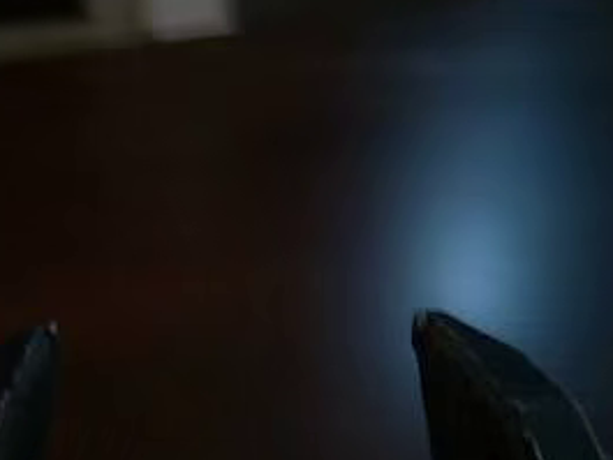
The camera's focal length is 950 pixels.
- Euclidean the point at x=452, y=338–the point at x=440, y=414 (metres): 0.008
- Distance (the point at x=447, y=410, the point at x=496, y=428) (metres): 0.014
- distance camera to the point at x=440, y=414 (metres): 0.103
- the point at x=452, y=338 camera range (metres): 0.103
